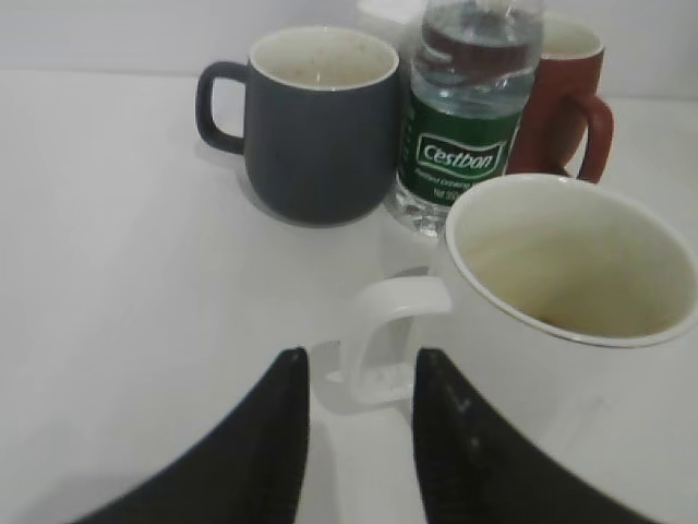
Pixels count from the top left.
Question: Is the bottle at (476, 57) still farther away than 10 centimeters along the line the tool tip is pointing? Write 1 for yes and 0 for no.
Answer: 1

Question: Must the jaws be moved left so they line up with the cup at (563, 108)? Write 1 for yes and 0 for no.
Answer: 0

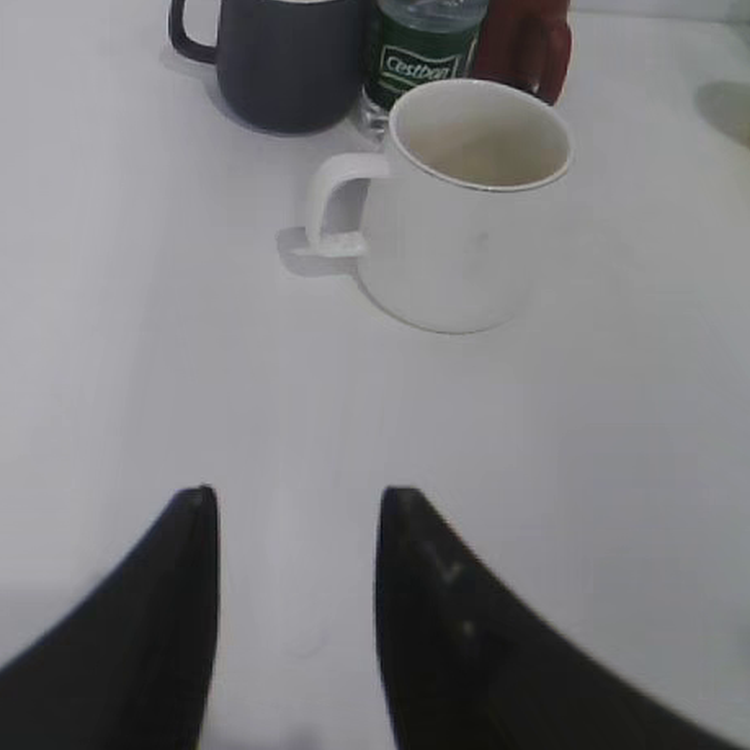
Question: Is the bottle at (430, 7) still farther away than 70 centimeters along the line the tool tip is pointing? Write 1 for yes and 0 for no.
Answer: 0

Question: Must the jaws be moved left so they line up with the cup at (473, 157)? Write 1 for yes and 0 for no.
Answer: 0

